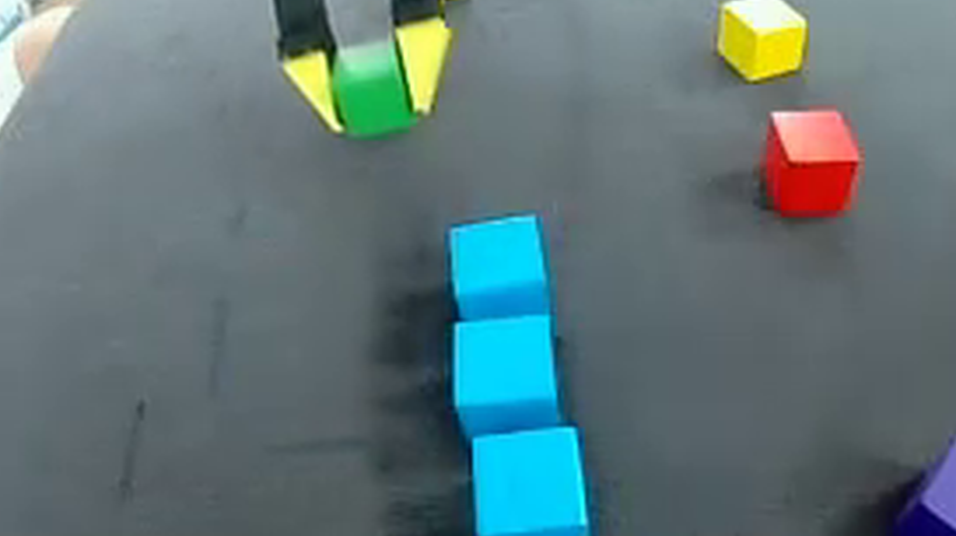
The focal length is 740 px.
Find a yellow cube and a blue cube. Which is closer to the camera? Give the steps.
Yellow cube: pixel (765, 36), depth ≈ 30.8 cm
Blue cube: pixel (530, 502), depth ≈ 19.6 cm
Compare the depths: 19.6 < 30.8
Closer: blue cube
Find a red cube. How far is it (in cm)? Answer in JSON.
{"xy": [810, 166], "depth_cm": 25.9}
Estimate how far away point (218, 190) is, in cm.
33.0
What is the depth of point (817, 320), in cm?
25.2
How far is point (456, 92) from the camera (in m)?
0.348
